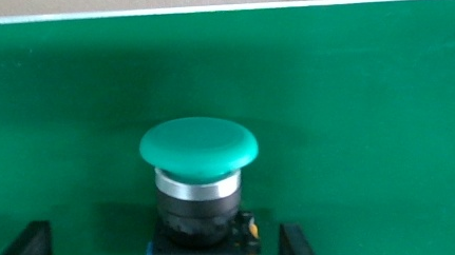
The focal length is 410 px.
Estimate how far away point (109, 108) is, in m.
0.15
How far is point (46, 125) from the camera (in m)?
0.15
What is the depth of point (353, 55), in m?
0.14
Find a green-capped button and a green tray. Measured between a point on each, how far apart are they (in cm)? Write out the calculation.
Green-capped button: at (198, 150), depth ≈ 13.6 cm
Green tray: at (386, 112), depth ≈ 14.8 cm
Offset across the image ≈ 7.0 cm
Depth offset = 14.8 - 13.6 = 1.2 cm
Total distance = √(offset across the image² + depth offset²) = √(7.0² + 1.2²) = 7.1 cm
